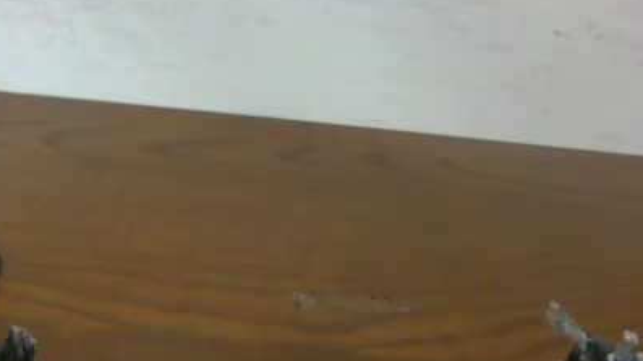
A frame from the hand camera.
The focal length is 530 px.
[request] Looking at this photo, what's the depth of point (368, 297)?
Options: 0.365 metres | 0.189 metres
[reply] 0.365 metres
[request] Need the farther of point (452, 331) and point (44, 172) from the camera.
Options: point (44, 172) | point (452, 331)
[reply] point (44, 172)
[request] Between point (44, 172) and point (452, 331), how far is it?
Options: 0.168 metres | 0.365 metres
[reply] 0.365 metres
